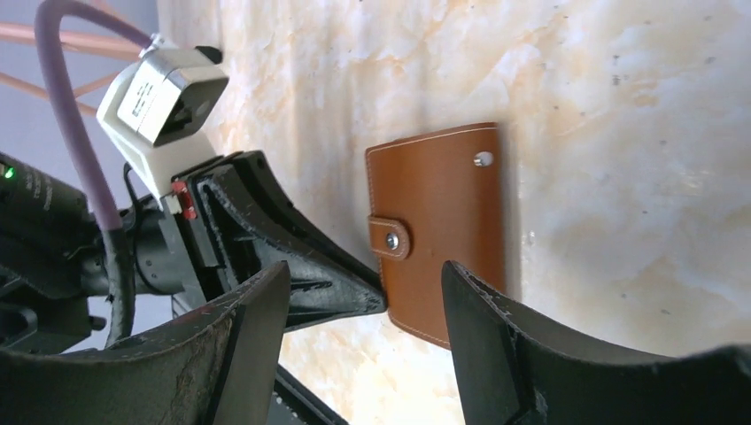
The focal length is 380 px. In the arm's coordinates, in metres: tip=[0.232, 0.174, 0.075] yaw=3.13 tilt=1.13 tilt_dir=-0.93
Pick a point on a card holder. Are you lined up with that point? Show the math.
Card holder: at (444, 222)
Going straight down, the gripper lands at: (450, 255)
Offset right in the image ≈ -0.003 m
Offset up in the image ≈ 0.015 m
Image right, in the arm's axes = (cos(yaw), sin(yaw)) = (cos(3.13), sin(3.13)) = (-1.000, 0.012)
Image up, in the arm's axes = (-sin(yaw), cos(yaw)) = (-0.012, -1.000)
Move = offset right × image right + offset up × image up = -0.003 × (-1.000, 0.012) + 0.015 × (-0.012, -1.000) = (0.003, -0.015) m
New position = tip + move = (0.232, 0.174) + (0.003, -0.015) = (0.235, 0.159) m
Length of the move = √(0.003² + (-0.015)²) = 0.015 m
Lined up (within 0.02 m)? 0.015 < 0.02, so yes
